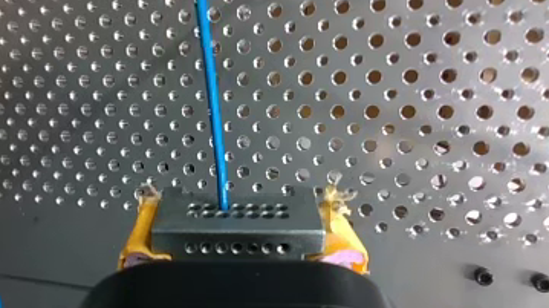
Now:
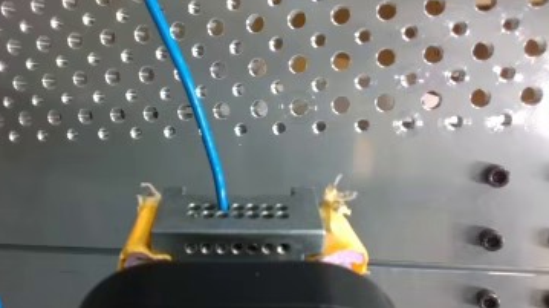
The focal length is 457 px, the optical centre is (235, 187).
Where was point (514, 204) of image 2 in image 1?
[497, 299]
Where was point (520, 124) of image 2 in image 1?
[503, 240]
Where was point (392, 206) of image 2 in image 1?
[401, 289]
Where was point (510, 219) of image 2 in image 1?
out of view
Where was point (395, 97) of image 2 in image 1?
[408, 208]
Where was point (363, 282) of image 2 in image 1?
on the gripper
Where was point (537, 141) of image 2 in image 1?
[516, 254]
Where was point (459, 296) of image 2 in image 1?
out of view
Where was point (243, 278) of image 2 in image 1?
on the gripper
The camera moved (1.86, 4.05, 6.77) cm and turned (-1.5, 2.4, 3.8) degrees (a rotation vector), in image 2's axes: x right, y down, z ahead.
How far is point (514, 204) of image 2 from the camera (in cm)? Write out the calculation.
In image 1: (497, 299)
Lens distortion: small
Corrected for the turn = (497, 299) rotated by (1.5, -2.4, -3.8) degrees = (477, 268)
Disparity in y = 268 - 204 = 64 px
Pixels from centre = 268 - 187 = 81 px
Depth = (focal length · move down - pixels from centre · move ahead) / disparity = (457 · 4.05 - 81 · 6.77) / 64 = (1850.85 - 548.37) / 64 = 1302.48 / 64 = 20.4 cm
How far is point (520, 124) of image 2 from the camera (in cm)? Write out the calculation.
In image 1: (503, 240)
Lens distortion: small
Corrected for the turn = (503, 240) rotated by (1.5, -2.4, -3.8) degrees = (480, 210)
Disparity in y = 210 - 124 = 86 px
Pixels from centre = 210 - 187 = 23 px
Depth = (focal length · move down - pixels from centre · move ahead) / disparity = (457 · 4.05 - 23 · 6.77) / 86 = (1850.85 - 155.71) / 86 = 1695.14 / 86 = 19.7 cm
